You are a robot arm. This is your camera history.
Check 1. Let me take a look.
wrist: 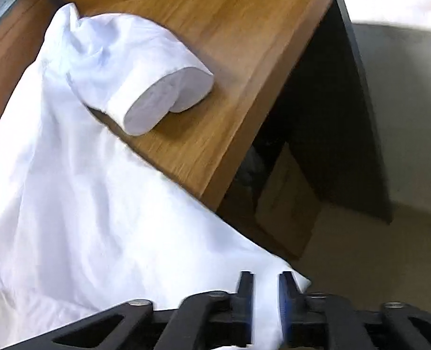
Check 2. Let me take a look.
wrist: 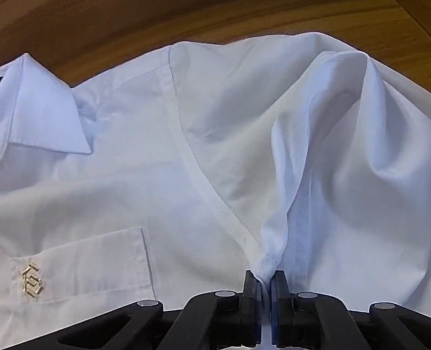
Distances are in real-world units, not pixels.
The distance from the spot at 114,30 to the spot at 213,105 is 24.8cm.
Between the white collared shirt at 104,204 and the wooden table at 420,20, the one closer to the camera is the white collared shirt.
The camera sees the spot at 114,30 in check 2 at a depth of 38.4cm.
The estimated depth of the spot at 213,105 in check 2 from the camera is 21.4cm.
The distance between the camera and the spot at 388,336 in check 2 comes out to 6.6cm.
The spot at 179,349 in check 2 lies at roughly 6.6cm from the camera.
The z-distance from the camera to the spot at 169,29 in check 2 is 36.4cm.
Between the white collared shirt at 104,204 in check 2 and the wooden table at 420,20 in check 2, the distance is 31.0cm.
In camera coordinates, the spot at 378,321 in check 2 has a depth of 7.2cm.
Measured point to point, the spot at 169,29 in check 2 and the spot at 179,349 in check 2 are 36.1cm apart.
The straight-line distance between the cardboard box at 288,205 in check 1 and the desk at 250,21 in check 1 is 56.7cm.
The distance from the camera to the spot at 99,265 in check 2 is 18.0cm.
